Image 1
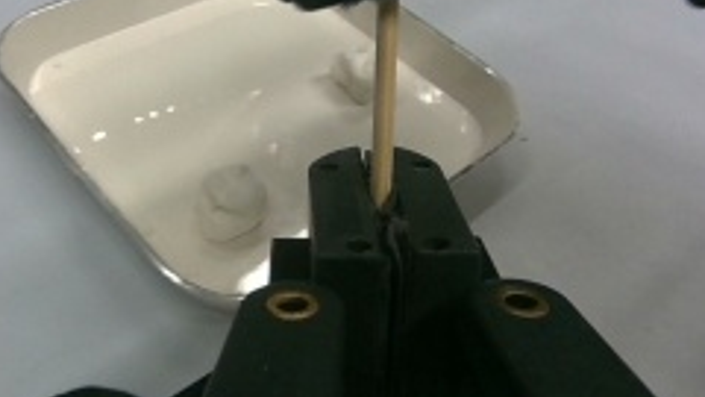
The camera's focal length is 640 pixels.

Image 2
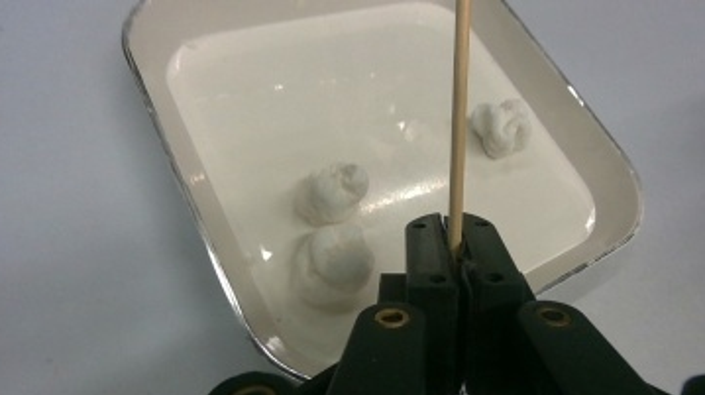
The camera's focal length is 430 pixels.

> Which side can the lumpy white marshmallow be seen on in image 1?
left
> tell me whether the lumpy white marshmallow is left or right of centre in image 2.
right
